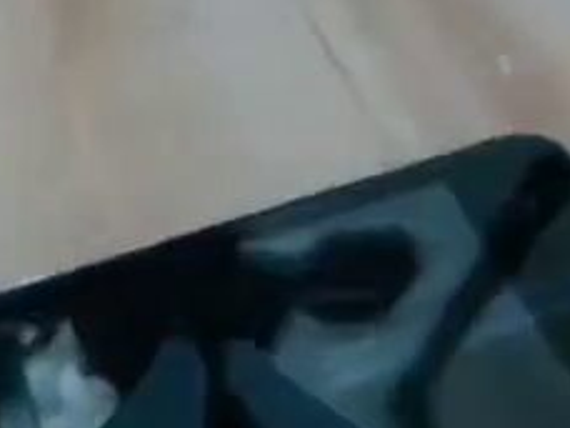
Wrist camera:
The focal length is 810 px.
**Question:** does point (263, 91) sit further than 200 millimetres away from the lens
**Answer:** No

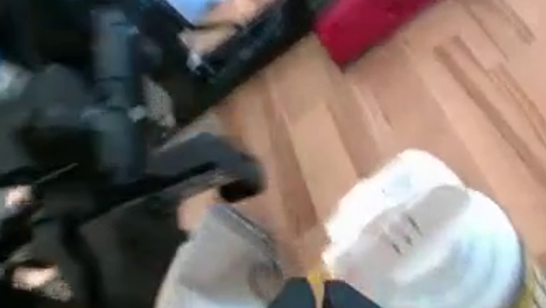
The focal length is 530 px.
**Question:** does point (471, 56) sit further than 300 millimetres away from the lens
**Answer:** Yes

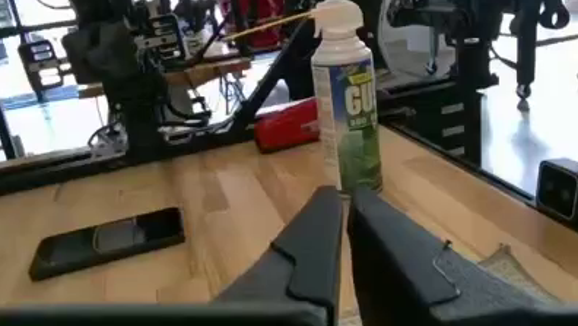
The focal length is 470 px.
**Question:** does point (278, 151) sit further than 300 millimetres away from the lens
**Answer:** Yes

